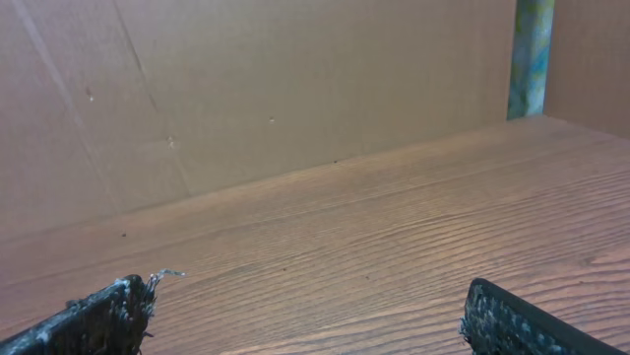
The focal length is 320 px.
Of the pair the spot at pixel column 327, row 229 and the spot at pixel column 535, row 237, the one farther out is the spot at pixel column 327, row 229.
The range from the camera to the spot at pixel column 321, row 135 is 624 millimeters.
Of the spot at pixel column 550, row 122 and the spot at pixel column 562, row 318, the more remote from the camera is the spot at pixel column 550, row 122.
Relative to the camera, the spot at pixel column 442, row 22 sits at a depth of 568 millimeters.
The distance of the spot at pixel column 562, row 318 from the spot at pixel column 270, row 197 is about 421 millimeters.
The spot at pixel column 270, row 197 sits 565 millimeters from the camera.
The spot at pixel column 535, row 237 and the spot at pixel column 550, row 122 sit about 379 millimeters from each other.
